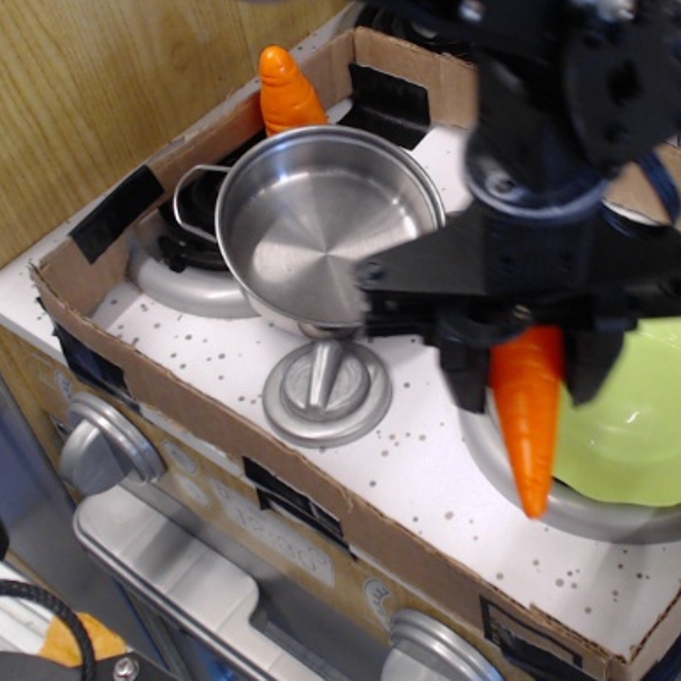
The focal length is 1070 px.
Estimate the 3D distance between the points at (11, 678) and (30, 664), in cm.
0.5
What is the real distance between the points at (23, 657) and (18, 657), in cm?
0.1
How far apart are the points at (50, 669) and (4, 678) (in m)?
0.011
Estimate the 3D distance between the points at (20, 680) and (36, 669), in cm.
0.4
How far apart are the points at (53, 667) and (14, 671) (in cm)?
1.0
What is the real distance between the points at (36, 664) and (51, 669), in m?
0.005
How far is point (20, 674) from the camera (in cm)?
27.0
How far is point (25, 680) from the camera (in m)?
0.269
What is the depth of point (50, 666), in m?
0.271
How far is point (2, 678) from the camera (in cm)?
27.0
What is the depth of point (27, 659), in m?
0.273
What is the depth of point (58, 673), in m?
0.270
